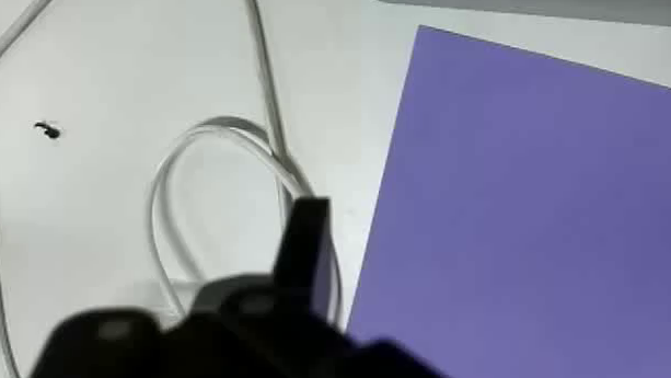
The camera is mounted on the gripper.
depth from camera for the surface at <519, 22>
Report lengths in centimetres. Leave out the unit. 55.0
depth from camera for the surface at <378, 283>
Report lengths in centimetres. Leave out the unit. 62.2
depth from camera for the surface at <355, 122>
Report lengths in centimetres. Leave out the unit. 60.4
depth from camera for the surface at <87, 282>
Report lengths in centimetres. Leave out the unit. 71.8
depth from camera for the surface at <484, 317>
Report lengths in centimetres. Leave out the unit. 59.8
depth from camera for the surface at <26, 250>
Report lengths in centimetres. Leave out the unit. 73.3
